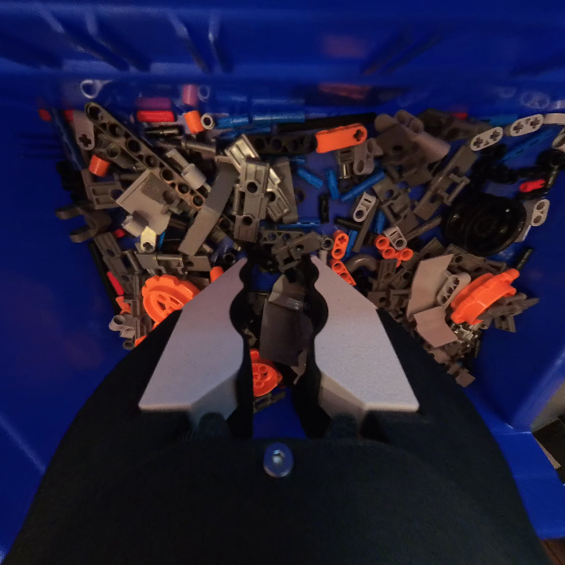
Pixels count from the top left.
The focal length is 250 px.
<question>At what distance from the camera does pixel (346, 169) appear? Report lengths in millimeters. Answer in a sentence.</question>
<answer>In this image, the depth of pixel (346, 169) is roughly 128 millimetres.</answer>
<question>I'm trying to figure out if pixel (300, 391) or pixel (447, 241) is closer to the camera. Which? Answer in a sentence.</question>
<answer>The nearer to the camera, of pixel (300, 391) and pixel (447, 241), is pixel (447, 241).</answer>
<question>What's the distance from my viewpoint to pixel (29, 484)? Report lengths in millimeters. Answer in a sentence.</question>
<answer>Relative to the camera, pixel (29, 484) sits at a depth of 105 millimetres.</answer>
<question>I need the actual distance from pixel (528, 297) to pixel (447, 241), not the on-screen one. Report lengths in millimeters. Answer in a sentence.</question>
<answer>The distance of pixel (528, 297) from pixel (447, 241) is about 64 millimetres.</answer>
